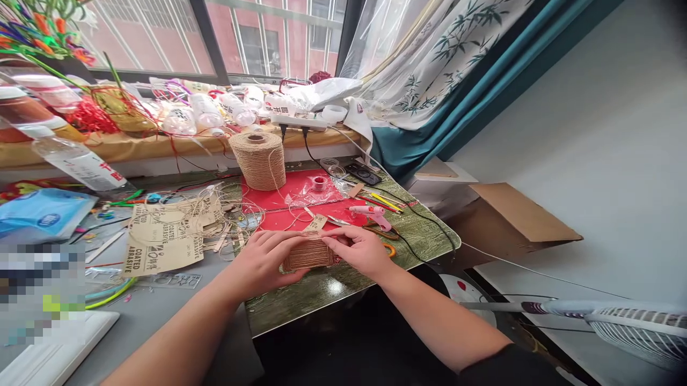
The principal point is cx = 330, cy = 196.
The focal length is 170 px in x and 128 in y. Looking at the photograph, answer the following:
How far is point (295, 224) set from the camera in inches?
18.02

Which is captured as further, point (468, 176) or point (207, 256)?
point (468, 176)

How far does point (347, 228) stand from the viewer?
305 millimetres

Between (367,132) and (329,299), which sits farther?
(367,132)

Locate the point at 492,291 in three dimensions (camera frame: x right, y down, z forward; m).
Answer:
(0.966, 0.752, 1.014)

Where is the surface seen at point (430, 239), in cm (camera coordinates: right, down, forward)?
(28.3, 15.9, 48.2)

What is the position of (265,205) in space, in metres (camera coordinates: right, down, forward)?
(-0.189, 0.033, 0.489)

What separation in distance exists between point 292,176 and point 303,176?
3.9cm

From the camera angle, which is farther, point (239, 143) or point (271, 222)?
point (271, 222)

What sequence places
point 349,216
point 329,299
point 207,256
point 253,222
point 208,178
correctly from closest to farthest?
point 329,299 → point 207,256 → point 253,222 → point 349,216 → point 208,178

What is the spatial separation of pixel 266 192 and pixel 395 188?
45.4 cm

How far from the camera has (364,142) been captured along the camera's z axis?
0.634 m

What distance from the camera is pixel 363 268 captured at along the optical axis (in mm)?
278

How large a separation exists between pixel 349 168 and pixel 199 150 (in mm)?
474

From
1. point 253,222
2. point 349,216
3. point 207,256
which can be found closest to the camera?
point 207,256

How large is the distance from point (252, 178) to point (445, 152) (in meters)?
0.992

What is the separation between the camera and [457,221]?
3.203 ft

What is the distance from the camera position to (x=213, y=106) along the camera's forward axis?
0.460m

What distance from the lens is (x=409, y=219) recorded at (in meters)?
0.524

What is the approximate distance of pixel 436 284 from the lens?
523mm

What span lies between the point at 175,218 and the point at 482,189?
4.039 ft

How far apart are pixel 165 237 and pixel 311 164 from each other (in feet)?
1.673

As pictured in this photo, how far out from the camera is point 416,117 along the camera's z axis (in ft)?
2.118
